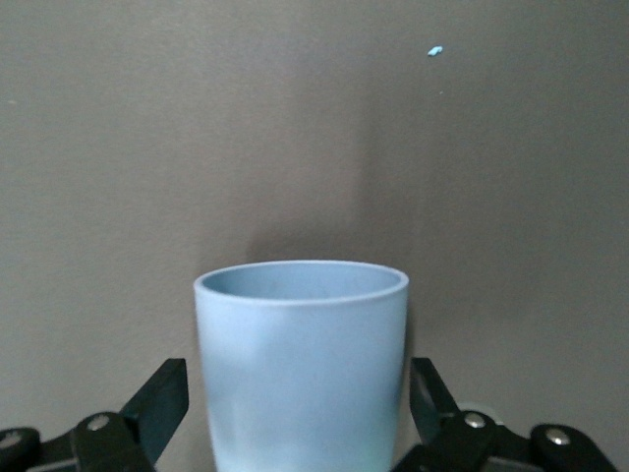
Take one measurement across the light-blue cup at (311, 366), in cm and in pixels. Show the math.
Physical size ≈ 7.7 cm
Endpoints: (202, 366), (402, 366)
Size in the image = 402 - 202 = 200 px
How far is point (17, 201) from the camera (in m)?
0.182
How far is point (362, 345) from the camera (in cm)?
12.8
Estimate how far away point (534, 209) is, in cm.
19.0
